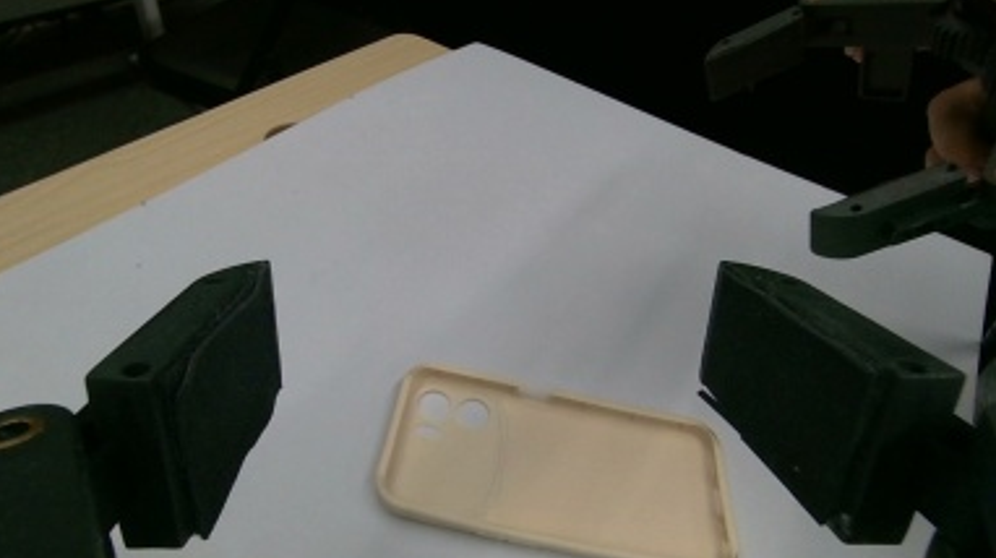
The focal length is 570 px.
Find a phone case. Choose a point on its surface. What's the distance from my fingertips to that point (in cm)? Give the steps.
Where the fingertips would meet: at (506, 305), depth ≈ 11.2 cm
Phone case: at (580, 475), depth ≈ 28.2 cm
Ahead = object depth - fingertip depth = 28.2 - 11.2 = 17.0 cm
Right of the fingertips ≈ 5.2 cm
Down from the fingertips ≈ 8.8 cm
Straight-line distance = sqrt(ahead^2 + right^2 + down^2) = sqrt(17.0^2 + 5.2^2 + 8.8^2) = 19.8 cm
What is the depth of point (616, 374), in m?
0.329
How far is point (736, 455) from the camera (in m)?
0.302
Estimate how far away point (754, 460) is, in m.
0.300
